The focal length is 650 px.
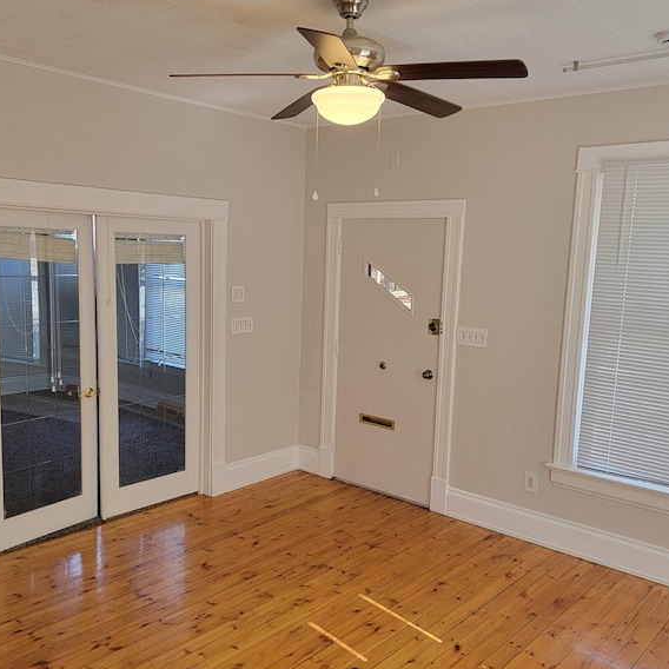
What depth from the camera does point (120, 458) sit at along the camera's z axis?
4295 mm

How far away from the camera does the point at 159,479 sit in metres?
4.53

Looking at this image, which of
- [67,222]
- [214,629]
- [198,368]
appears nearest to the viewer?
[214,629]

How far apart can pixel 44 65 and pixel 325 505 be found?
3.27 meters

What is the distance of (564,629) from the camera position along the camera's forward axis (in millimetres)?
3168

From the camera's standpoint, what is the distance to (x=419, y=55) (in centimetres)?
309

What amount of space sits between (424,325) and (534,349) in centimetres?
80

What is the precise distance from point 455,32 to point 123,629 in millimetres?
3071

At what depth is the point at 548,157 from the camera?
389cm

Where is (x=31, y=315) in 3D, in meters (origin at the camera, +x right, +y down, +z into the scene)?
(-1.75, -0.11, 3.74)

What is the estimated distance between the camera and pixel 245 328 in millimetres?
4826

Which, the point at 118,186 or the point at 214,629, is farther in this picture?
the point at 118,186

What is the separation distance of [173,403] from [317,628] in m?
2.02

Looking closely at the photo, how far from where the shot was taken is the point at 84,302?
398 cm

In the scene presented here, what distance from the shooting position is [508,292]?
13.5 feet

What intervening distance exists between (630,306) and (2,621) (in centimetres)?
362

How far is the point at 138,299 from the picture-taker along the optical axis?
14.1 ft

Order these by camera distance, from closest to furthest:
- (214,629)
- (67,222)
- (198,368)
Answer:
1. (214,629)
2. (67,222)
3. (198,368)

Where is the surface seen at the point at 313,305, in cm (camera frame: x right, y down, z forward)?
(-16, -23, 516)

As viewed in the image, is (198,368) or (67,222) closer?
(67,222)

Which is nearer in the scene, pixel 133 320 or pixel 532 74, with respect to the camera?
pixel 532 74

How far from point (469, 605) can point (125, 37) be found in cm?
324

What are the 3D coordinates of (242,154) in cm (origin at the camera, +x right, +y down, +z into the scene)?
(-66, -128, 465)
